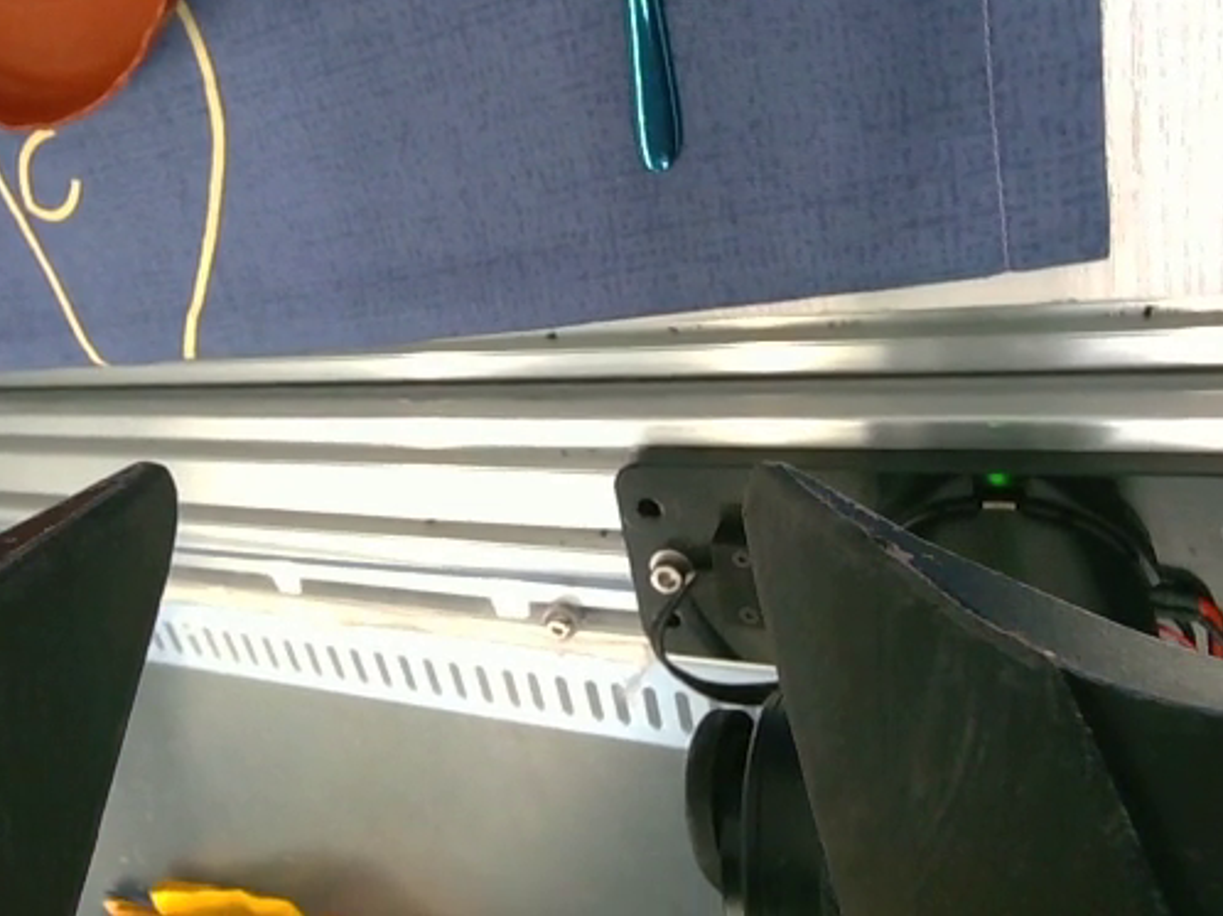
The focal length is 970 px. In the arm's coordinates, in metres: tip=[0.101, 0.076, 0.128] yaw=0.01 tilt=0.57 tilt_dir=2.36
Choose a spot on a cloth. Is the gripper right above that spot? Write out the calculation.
Cloth: at (369, 146)
Going straight down, the gripper lands at: (654, 226)
Offset right in the picture ≈ -0.083 m
Offset up in the picture ≈ 0.010 m
Picture right, in the arm's axes = (cos(yaw), sin(yaw)) = (cos(0.01), sin(0.01)) = (1.000, 0.010)
Picture up, in the arm's axes = (-sin(yaw), cos(yaw)) = (-0.010, 1.000)
Move = offset right · picture right + offset up · picture up = -0.083 · (1.000, 0.010) + 0.010 · (-0.010, 1.000) = (-0.083, 0.009) m
New position = tip + move = (0.101, 0.076) + (-0.083, 0.009) = (0.018, 0.085) m
Distance to move = √((-0.083)² + 0.009²) = 0.083 m
Lined up (within 0.02 m)? 0.083 ≥ 0.02, so no
